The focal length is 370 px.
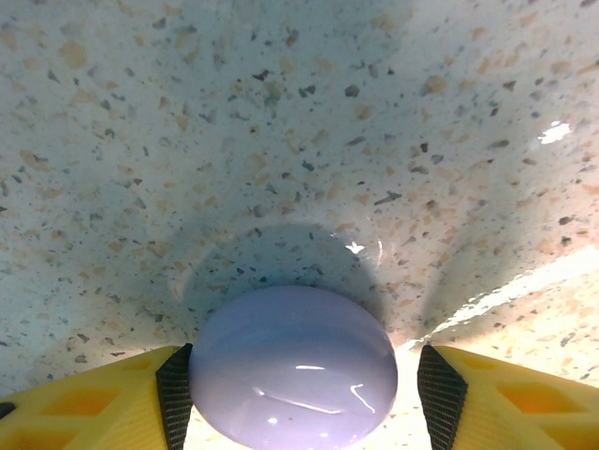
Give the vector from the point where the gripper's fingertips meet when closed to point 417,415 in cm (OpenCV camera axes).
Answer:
(3.5, 2.4, 2.1)

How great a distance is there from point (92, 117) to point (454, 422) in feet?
0.302

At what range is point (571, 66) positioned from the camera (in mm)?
61

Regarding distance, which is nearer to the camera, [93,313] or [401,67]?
[401,67]

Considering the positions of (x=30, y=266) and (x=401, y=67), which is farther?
(x=30, y=266)

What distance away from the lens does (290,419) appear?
7.9cm

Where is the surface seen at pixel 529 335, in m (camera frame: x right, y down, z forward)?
(0.059, 0.028, 0.094)

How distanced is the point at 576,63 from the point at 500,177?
2.2 cm

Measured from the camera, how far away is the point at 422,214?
0.076 metres

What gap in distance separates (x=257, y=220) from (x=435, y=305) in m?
0.048

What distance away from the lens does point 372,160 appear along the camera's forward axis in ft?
0.232

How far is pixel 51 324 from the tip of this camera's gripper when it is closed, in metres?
0.069

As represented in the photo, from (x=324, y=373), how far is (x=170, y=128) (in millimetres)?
57

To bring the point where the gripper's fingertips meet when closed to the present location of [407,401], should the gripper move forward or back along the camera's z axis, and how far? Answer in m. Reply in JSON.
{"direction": "forward", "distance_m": 0.018}

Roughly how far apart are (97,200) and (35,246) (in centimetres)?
2.2

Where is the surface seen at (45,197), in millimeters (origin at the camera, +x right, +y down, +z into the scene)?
(-54, -7, 77)

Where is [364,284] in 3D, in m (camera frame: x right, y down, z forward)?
(0.015, 0.013, 0.087)

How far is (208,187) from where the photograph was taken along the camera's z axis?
7.5cm

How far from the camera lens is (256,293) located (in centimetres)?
8.5

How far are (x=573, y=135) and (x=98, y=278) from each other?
4.17 inches

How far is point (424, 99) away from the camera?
0.064 meters

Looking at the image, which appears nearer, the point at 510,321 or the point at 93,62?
the point at 93,62

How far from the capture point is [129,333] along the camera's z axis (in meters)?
0.098

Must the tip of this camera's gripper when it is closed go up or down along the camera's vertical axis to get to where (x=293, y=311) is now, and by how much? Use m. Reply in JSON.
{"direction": "up", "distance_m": 0.017}

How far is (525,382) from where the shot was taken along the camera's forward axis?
69 mm
